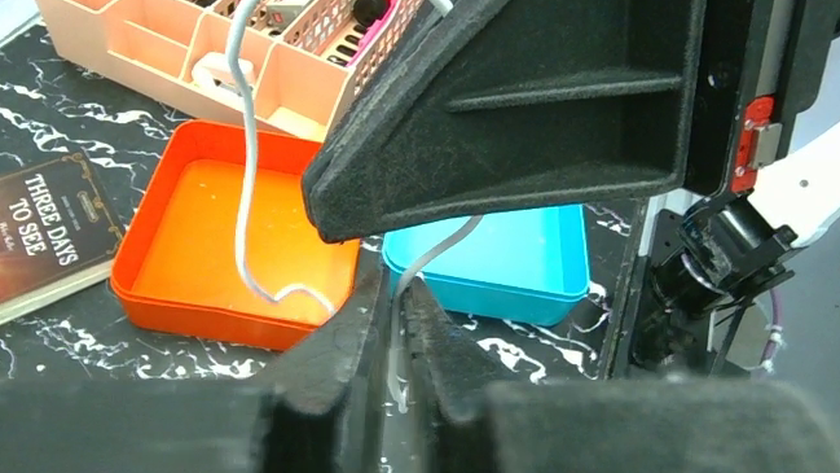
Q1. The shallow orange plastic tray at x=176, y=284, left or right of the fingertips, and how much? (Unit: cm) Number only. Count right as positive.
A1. -19

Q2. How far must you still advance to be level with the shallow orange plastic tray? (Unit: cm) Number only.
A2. 18

